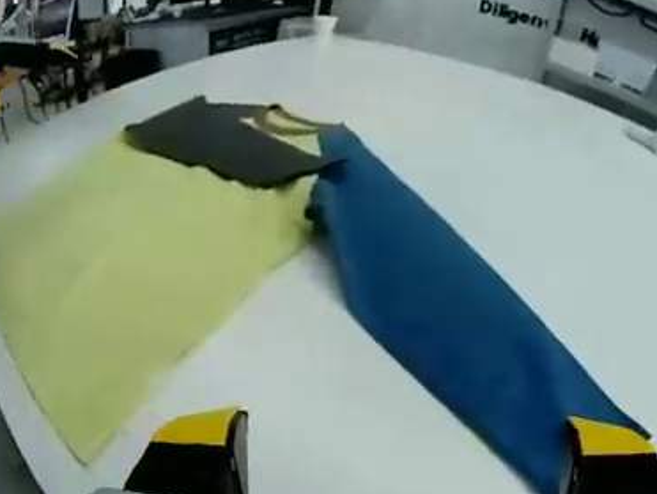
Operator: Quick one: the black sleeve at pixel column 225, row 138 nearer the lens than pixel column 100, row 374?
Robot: no
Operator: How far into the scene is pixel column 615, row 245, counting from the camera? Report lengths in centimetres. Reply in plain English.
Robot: Pixel column 615, row 245 sits 30.5 centimetres from the camera.
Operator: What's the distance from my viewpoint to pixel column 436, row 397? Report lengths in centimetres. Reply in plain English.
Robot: From the viewpoint of this photo, pixel column 436, row 397 is 19.5 centimetres away.
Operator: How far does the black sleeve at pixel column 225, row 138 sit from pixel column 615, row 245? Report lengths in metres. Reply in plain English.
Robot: Measured point to point, pixel column 615, row 245 and the black sleeve at pixel column 225, row 138 are 0.461 metres apart.
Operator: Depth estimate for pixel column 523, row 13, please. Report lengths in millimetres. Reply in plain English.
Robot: The range from the camera to pixel column 523, row 13 is 1922 millimetres.
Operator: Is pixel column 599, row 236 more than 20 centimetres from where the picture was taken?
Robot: yes
